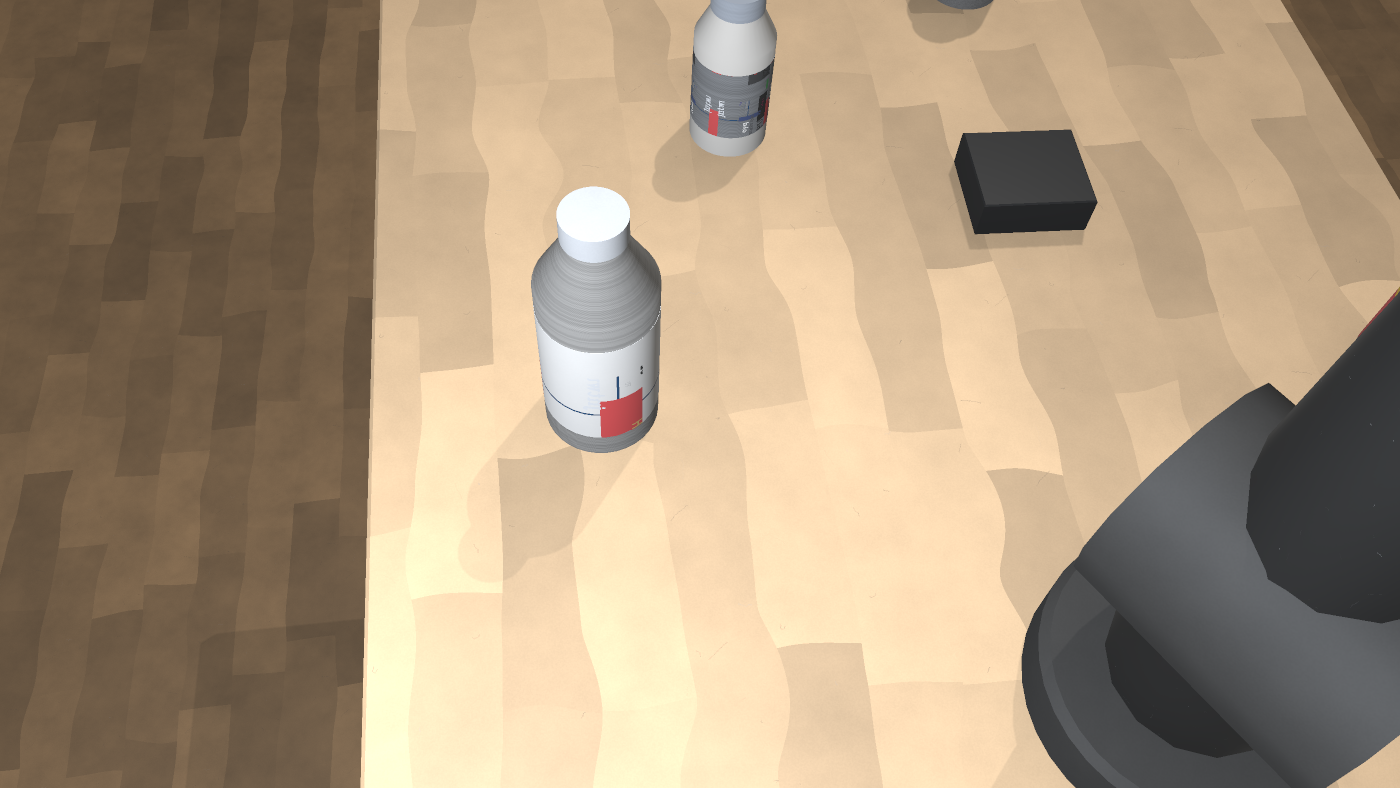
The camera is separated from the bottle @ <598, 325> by 0.51 m.
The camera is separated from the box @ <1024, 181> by 0.67 m.
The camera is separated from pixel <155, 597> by 1.30 m.
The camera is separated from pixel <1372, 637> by 0.38 m.
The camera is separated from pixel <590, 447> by 0.59 m.
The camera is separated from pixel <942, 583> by 0.56 m.
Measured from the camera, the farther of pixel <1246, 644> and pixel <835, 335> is pixel <835, 335>.
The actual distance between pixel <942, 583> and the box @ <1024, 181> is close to 0.25 m.
